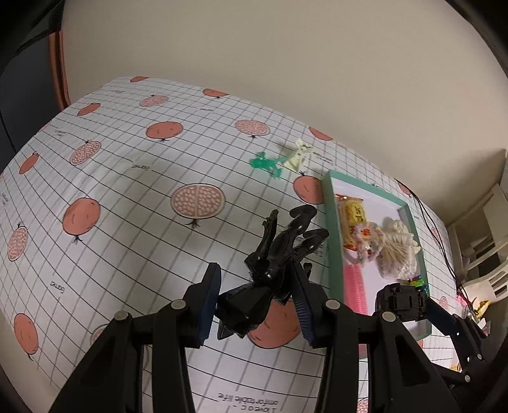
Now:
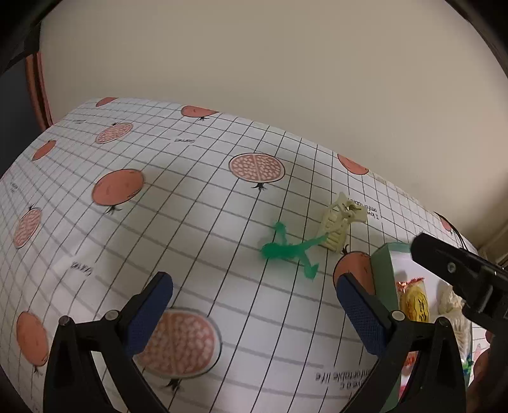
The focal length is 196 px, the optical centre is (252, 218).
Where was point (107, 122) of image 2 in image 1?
[146, 94]
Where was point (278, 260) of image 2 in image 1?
[260, 169]
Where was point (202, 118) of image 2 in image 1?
[218, 97]
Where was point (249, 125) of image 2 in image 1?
[249, 104]
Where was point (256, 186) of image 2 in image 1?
[251, 136]
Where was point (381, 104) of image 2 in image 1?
[345, 93]
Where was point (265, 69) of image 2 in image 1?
[263, 67]
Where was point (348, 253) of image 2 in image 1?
[305, 175]
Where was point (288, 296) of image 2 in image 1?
[264, 186]
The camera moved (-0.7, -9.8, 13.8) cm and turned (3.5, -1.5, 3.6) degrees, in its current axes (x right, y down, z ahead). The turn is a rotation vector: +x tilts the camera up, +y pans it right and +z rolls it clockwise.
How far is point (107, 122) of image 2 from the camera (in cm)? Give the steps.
Match in image 1: (146, 94)
Lens distortion: too large to triangulate
Estimated depth: about 26.2 cm
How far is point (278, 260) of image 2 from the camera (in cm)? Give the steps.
Match in image 1: (260, 169)
Lens distortion: small
With the camera's turn undone = (260, 169) rotated by (-3.5, 1.5, -3.6) degrees = (262, 181)
Parallax in y = 181 - 260 = -79 px
Pixels from centre = 181 - 218 = -37 px
Depth = (focal length * move down - pixels from centre * move ahead) / parallax = (196 * (-9.8) - (-37) * 13.8) / (-79) = (-1920.8 - (-510.6)) / (-79) = -1410.2 / (-79) = 17.9 cm
